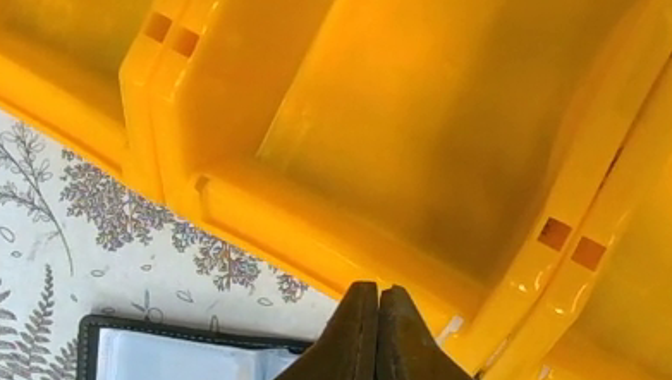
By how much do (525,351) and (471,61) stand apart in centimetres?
11.1

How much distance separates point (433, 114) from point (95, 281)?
0.498 feet

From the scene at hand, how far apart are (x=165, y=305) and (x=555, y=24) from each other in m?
0.183

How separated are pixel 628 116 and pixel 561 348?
3.44 inches

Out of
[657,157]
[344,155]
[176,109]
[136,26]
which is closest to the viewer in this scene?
[657,157]

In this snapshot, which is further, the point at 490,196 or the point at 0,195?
the point at 0,195

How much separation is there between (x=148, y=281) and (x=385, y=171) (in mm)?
106

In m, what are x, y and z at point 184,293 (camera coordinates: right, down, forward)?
(-0.059, 0.041, 0.297)

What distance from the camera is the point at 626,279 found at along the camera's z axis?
254 mm

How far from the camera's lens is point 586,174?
0.604ft

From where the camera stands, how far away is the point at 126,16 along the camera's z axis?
0.984ft

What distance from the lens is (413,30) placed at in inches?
10.70

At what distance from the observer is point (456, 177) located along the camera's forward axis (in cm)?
26.9

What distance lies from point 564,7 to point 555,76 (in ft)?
0.080

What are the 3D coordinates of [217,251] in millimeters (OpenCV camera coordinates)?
(-46, 24, 293)

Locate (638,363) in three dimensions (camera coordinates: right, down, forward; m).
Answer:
(0.107, 0.061, 0.253)

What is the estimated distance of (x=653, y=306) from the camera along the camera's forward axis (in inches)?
9.92

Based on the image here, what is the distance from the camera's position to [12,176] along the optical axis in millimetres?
314

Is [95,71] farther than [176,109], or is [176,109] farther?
[95,71]

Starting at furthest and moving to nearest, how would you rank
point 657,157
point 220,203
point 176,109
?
point 220,203 → point 176,109 → point 657,157

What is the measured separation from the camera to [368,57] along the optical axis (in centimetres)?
27.5

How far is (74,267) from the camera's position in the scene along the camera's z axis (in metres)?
0.308

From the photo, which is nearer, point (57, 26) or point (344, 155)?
point (344, 155)
